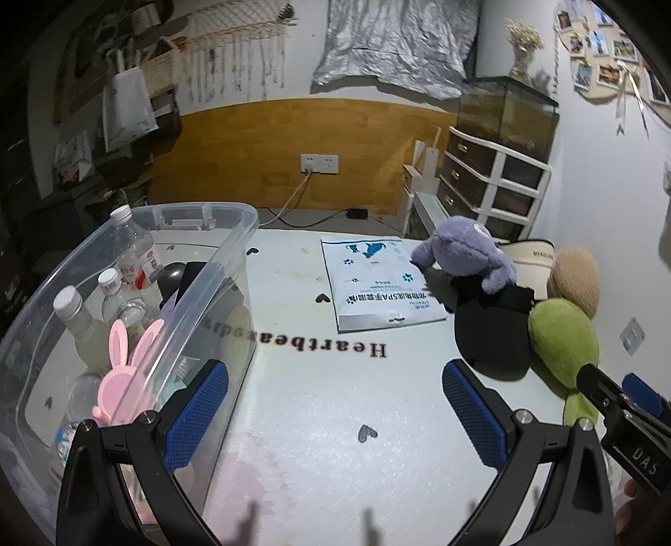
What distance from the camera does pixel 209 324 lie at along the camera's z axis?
215 millimetres

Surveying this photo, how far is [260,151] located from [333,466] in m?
1.154

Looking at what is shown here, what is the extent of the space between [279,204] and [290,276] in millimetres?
779

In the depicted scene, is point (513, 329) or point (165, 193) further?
point (165, 193)

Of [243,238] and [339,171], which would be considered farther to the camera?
[339,171]

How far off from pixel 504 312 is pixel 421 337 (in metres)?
0.153

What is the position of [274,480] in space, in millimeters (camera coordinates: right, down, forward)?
(-66, 216, 225)

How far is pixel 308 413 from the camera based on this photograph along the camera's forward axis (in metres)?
0.295

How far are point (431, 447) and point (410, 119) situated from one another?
1.088 metres

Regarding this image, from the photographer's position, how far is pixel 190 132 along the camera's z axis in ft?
3.018

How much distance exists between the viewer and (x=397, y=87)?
0.775 meters

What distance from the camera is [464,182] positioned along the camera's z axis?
2.010 feet

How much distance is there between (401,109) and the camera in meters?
0.831

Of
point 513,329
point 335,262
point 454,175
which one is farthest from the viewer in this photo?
point 454,175

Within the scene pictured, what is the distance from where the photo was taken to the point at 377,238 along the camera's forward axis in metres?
0.592

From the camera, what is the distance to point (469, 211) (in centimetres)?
60.0

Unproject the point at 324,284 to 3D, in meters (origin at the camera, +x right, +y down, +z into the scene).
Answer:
(-0.016, -0.008, 0.478)

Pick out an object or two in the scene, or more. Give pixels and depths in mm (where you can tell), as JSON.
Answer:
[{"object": "clear container", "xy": [218, 269]}, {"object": "pink rabbit comb", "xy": [122, 378], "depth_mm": 181}, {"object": "pale table", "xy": [336, 462], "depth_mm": 248}]
